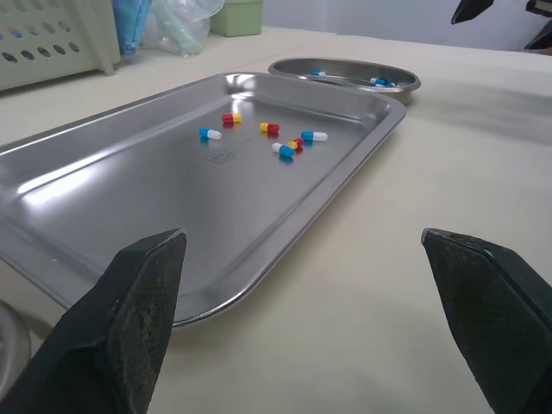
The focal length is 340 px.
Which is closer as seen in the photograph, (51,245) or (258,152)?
(51,245)

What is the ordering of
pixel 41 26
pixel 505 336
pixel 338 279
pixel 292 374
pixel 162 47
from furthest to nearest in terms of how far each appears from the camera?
pixel 162 47 > pixel 41 26 > pixel 338 279 > pixel 292 374 > pixel 505 336

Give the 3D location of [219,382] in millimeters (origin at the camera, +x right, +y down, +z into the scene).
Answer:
(-20, 60, 117)

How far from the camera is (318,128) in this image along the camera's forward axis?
1.046 ft

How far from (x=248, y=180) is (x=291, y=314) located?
0.393 ft

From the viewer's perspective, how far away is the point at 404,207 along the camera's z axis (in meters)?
0.212

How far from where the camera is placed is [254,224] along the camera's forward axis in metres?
0.200

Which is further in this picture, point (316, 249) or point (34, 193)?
point (34, 193)

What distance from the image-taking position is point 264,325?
0.140 m

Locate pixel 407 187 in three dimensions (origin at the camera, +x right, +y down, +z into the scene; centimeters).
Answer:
(8.8, -1.3, 23.2)

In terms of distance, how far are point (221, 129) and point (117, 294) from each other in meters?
0.272

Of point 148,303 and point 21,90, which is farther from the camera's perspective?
point 21,90

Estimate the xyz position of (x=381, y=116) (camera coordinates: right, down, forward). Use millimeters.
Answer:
(94, -83, 310)

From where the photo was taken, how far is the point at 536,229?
0.193 metres

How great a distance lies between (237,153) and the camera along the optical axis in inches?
10.96

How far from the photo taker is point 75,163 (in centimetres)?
25.8

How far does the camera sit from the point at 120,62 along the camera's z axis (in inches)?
21.19

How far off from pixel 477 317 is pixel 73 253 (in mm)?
184

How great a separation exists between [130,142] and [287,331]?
0.228m

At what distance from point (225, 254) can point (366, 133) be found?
191mm

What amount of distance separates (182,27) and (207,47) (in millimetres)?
67

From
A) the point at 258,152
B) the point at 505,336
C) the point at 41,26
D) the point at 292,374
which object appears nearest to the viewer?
the point at 505,336

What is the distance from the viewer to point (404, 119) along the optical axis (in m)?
0.333
